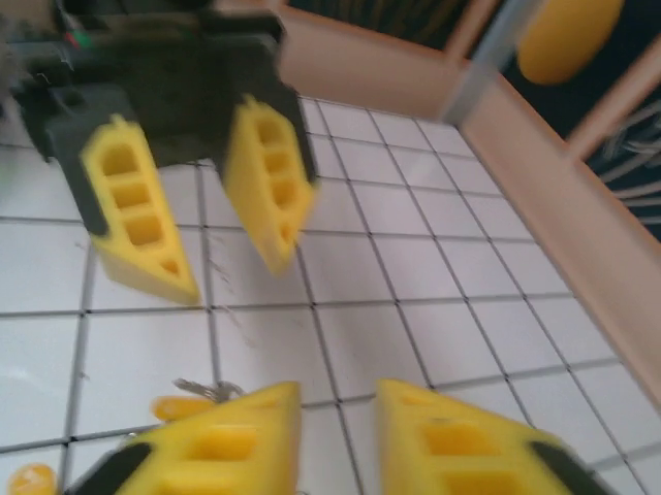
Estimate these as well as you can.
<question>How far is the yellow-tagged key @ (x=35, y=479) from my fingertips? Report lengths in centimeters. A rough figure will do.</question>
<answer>26 cm.</answer>
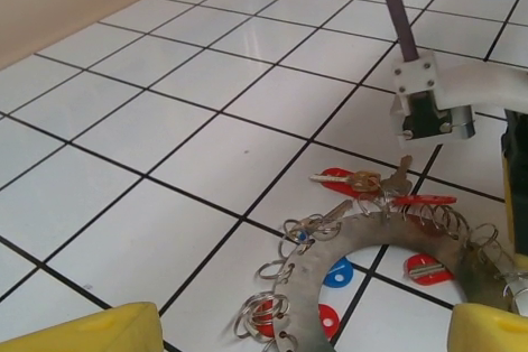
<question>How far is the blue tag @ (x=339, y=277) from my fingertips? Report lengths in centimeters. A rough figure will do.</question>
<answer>19 cm.</answer>
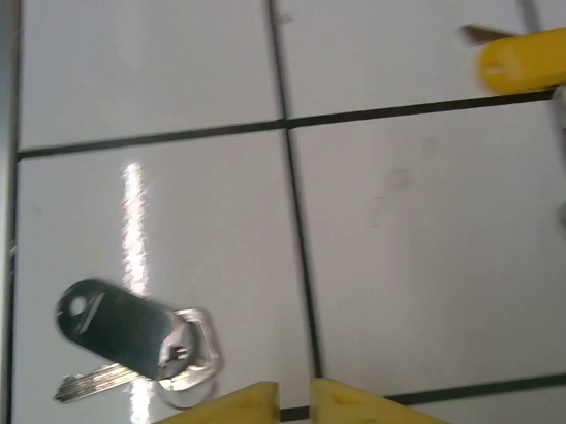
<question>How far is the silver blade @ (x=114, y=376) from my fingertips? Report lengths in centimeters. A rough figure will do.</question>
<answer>7 cm.</answer>
